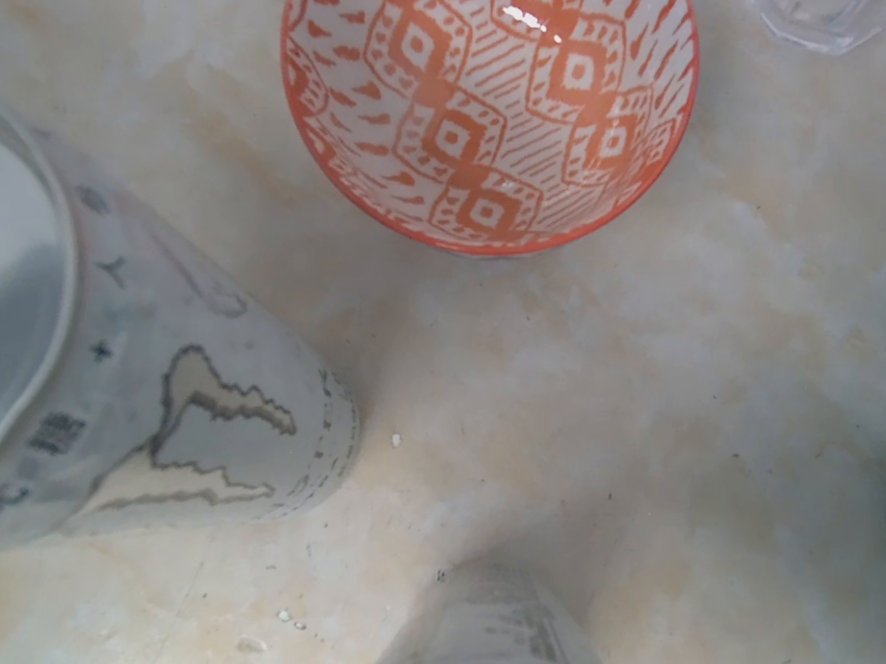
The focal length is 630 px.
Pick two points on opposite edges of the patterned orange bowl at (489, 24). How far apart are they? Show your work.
Actual size ≈ 11.8 cm
Edges: (282, 53), (697, 53)
Apparent size = 697 - 282 = 415 px
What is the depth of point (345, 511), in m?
0.206
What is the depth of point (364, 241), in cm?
22.0
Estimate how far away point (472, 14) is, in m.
0.205
